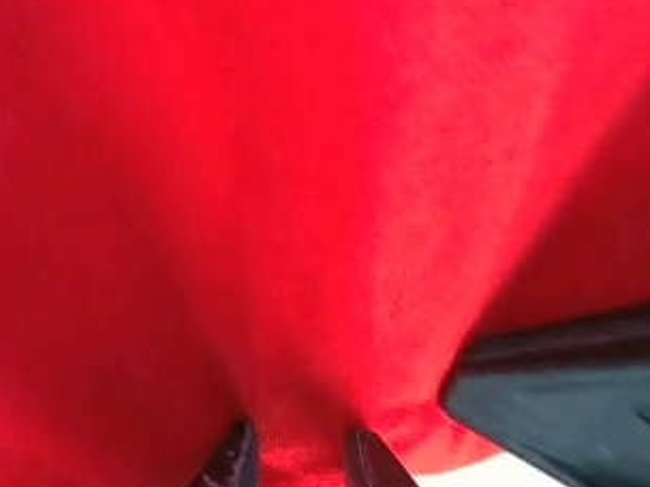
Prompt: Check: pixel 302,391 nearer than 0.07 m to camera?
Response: No.

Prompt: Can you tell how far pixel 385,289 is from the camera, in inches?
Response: Approximately 5.5 in.

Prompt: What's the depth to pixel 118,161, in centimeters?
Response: Approximately 12.0 cm.

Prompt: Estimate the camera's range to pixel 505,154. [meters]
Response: Approximately 0.138 m.

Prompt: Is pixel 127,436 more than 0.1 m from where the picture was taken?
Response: Yes.

